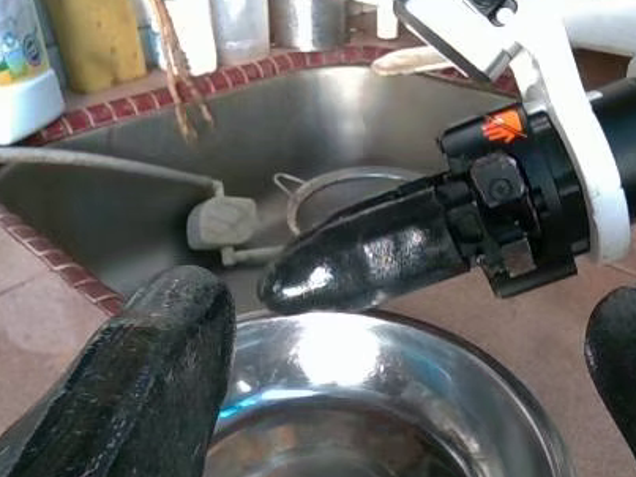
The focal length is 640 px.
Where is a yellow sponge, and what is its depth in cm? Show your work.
Pixel: (87, 5)
Endpoints: (56, 39), (135, 16)
Size in pixels = √((135 − 56)² + (39 − 16)²) = 82 px
Real size ≈ 6.7 cm
Distance from the camera = focal length × real size / size in pixels = 640 × 6.7 / 82 = 52.3 cm
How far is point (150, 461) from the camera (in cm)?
6.7
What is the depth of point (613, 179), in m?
0.185
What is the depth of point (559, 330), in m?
0.259
